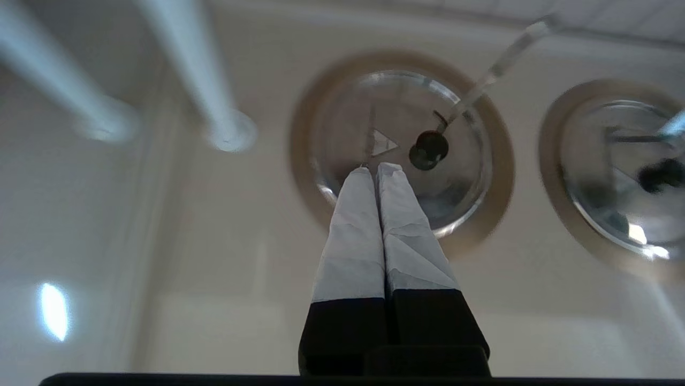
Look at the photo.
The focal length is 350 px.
the surface at (x=348, y=21) distance from viewpoint: 0.554 meters.
depth of the surface at (x=638, y=179): 0.495 meters.
deeper object, the surface at (x=568, y=145) vs the surface at (x=308, y=240): The surface at (x=568, y=145).
the surface at (x=150, y=111) distance to camera: 0.476 meters.
the surface at (x=63, y=114) camera range: 0.462 meters.
